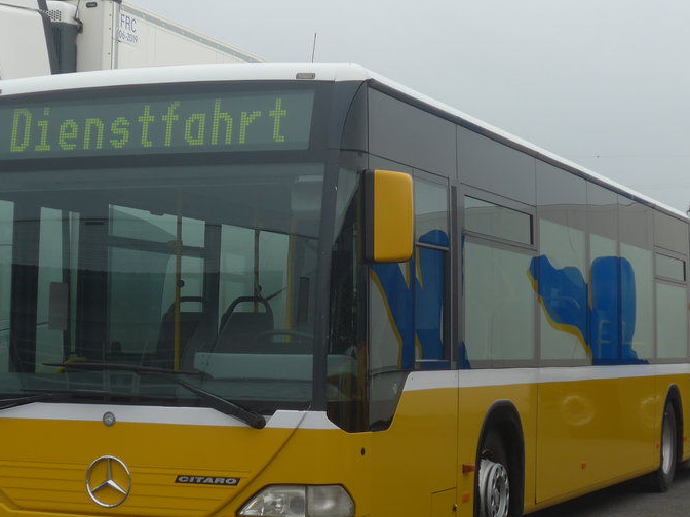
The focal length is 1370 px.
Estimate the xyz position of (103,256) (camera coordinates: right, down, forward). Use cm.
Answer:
(-124, -1, 703)

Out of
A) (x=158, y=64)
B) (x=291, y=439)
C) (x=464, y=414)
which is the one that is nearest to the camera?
(x=291, y=439)

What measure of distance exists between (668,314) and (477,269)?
19.4 feet

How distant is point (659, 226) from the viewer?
45.6 ft

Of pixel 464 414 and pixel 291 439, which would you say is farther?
pixel 464 414

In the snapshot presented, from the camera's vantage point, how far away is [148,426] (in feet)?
22.2

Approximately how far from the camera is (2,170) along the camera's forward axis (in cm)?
738

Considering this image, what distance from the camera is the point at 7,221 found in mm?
7299

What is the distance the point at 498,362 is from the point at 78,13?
4168mm

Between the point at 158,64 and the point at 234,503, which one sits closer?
the point at 234,503

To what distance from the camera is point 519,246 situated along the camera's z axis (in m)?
9.36

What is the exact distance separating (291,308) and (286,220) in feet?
1.45

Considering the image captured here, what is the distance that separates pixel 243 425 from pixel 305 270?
80 centimetres

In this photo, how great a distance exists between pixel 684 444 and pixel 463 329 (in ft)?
24.6

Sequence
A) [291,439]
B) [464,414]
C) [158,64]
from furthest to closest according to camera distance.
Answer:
1. [158,64]
2. [464,414]
3. [291,439]

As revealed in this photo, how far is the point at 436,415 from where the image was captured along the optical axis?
762 centimetres

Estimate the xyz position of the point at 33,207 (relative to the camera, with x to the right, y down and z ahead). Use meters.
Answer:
(-1.65, -0.27, 7.26)

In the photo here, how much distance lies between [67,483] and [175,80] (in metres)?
2.14

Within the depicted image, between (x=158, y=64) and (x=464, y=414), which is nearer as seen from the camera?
(x=464, y=414)

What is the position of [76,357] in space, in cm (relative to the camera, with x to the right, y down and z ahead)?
(-138, 51, 701)

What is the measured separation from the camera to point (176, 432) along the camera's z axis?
22.0ft

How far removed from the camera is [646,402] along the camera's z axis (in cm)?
1295

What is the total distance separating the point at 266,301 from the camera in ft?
21.8
